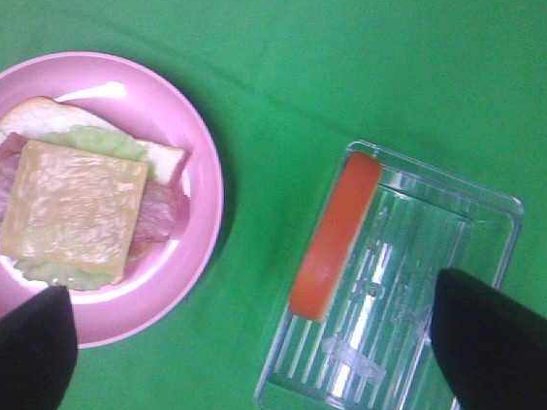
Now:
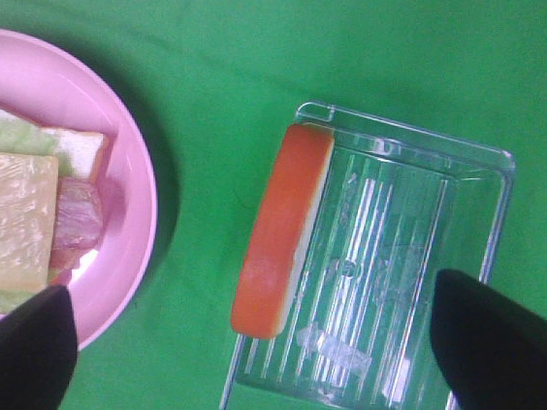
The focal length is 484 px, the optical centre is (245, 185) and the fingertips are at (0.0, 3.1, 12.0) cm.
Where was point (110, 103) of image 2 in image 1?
[193, 124]
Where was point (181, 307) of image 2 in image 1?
[225, 307]
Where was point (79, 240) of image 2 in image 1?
[154, 235]
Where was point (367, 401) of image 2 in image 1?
out of view
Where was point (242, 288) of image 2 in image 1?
[303, 274]
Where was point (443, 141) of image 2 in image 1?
[465, 185]
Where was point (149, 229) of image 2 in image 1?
[212, 233]
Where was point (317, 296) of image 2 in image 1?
[344, 310]
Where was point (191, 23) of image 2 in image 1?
[264, 68]
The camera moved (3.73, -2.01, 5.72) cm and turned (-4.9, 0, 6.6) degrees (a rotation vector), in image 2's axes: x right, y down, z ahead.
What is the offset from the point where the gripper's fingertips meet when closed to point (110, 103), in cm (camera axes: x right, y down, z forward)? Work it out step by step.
Same point in image 1: (193, 124)
Lens distortion: small
With the camera's turn undone = (193, 124) rotated by (4.9, 0, -6.6) degrees = (183, 88)
Disparity in x = 183 - 110 = 73 px
Pixels from centre = 183 - 245 = -62 px
Depth = (focal length * move right - pixels from centre * move ahead) / disparity = (484 * 3.73 - (-62) * 5.72) / 73 = (1805.32 - (-354.64)) / 73 = 2159.96 / 73 = 29.6 cm
Right of the camera = (x - centre x) * depth / focal length = (110 - 245) * 29.6 / 484 = -8.3 cm
Down from the camera = (y - centre y) * depth / focal length = (103 - 185) * 29.6 / 484 = -5.0 cm
From the fingertips = (right, down, depth) - fingertips = (-8.3, -5.0, 29.6) - (0.0, 3.1, 12.0) = (-8.3, -8.1, 17.6) cm
Would closing now pinch that exact spot? no
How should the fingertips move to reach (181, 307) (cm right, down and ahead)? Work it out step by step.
Same point in image 1: (225, 307)
Lens distortion: small
With the camera's turn undone = (225, 307) rotated by (4.9, 0, -6.6) degrees = (237, 265)
Disparity in x = 237 - 181 = 56 px
Pixels from centre = 237 - 245 = -8 px
Depth = (focal length * move right - pixels from centre * move ahead) / disparity = (484 * 3.73 - (-8) * 5.72) / 56 = (1805.32 - (-45.76)) / 56 = 1851.08 / 56 = 33.1 cm
Right of the camera = (x - centre x) * depth / focal length = (181 - 245) * 33.1 / 484 = -4.4 cm
Down from the camera = (y - centre y) * depth / focal length = (307 - 185) * 33.1 / 484 = 8.3 cm
From the fingertips = (right, down, depth) - fingertips = (-4.4, 8.3, 33.1) - (0.0, 3.1, 12.0) = (-4.4, 5.2, 21.1) cm
Would closing now pinch that exact spot? no
